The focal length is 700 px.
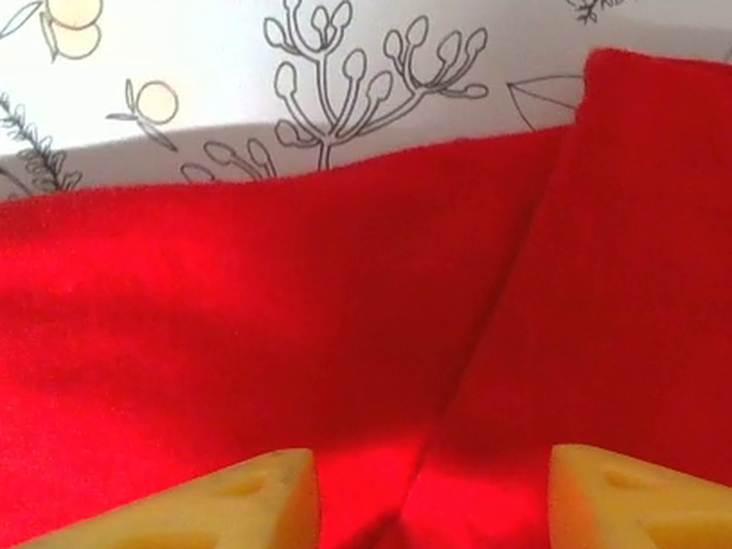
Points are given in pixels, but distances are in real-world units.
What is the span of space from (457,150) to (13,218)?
0.224 feet

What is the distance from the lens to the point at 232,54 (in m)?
0.111

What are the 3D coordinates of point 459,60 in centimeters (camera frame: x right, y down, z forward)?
(1.5, -3.4, 10.7)

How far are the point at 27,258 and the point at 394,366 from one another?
0.058m

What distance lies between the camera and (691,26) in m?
0.102

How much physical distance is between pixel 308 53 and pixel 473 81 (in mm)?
27

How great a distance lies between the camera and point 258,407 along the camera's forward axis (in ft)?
0.370

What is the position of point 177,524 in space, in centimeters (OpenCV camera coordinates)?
(-1.9, 2.5, 7.5)

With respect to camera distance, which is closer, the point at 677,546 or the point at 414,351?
the point at 677,546

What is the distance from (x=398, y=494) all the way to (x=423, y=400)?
16mm

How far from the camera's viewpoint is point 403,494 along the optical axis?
0.116 m

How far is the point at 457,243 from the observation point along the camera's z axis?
0.109 metres

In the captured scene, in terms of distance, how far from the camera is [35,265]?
110 millimetres

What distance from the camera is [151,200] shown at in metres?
0.108

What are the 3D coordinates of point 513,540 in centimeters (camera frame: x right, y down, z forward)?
(2.3, 4.2, 11.3)

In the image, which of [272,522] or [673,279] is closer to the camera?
[272,522]

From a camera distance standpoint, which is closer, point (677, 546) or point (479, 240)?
point (677, 546)

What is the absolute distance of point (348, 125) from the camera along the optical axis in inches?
4.41

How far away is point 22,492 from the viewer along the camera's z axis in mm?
123

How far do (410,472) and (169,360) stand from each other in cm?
4.2

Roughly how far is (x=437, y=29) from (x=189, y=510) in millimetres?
75
